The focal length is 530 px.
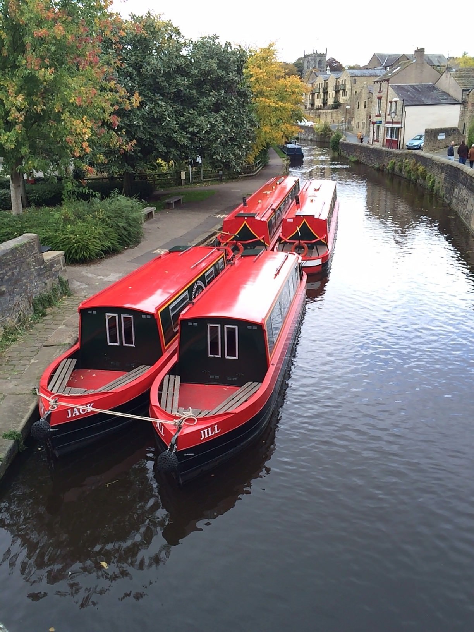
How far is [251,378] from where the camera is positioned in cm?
1040

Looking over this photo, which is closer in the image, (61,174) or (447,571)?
(447,571)

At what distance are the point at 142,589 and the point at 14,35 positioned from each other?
16.6 meters

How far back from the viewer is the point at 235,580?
7023 millimetres

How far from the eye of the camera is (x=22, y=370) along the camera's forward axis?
1112cm

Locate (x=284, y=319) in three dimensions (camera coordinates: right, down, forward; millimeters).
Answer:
(1099, 86, 12477)

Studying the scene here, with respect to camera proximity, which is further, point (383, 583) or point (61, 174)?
point (61, 174)

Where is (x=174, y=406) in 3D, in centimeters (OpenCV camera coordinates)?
(-110, 160, 938)

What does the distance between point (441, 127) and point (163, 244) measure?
118 feet

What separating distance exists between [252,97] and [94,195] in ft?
38.5

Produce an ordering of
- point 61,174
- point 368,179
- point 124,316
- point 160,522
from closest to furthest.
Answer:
point 160,522, point 124,316, point 61,174, point 368,179

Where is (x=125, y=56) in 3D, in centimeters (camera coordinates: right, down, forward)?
(-513, -1195, 2461)

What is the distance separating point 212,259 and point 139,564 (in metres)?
8.64

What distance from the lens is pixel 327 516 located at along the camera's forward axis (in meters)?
8.16

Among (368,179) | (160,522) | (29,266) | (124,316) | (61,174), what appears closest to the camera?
(160,522)

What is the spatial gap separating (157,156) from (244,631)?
74.2ft

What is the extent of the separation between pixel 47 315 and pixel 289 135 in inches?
1353

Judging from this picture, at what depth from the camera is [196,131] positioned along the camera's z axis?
25.5m

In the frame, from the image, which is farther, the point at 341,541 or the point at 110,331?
the point at 110,331

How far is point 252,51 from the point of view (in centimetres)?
4041

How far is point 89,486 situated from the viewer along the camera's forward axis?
891 cm

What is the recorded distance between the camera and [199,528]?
26.5ft

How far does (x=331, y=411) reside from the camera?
434 inches
